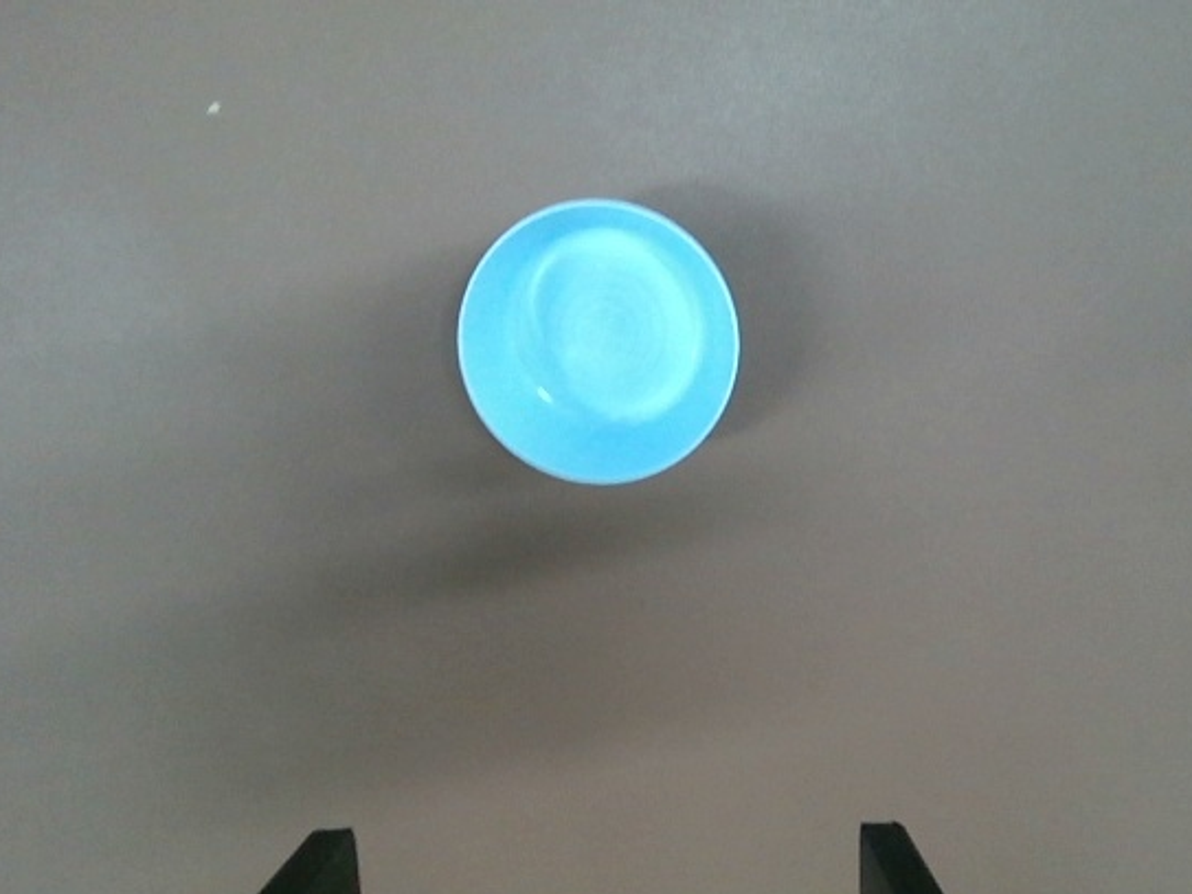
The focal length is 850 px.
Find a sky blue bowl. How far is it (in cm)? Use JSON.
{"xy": [600, 323], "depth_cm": 40.2}
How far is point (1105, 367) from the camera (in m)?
0.404
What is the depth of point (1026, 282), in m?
0.391
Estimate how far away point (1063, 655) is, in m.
0.464
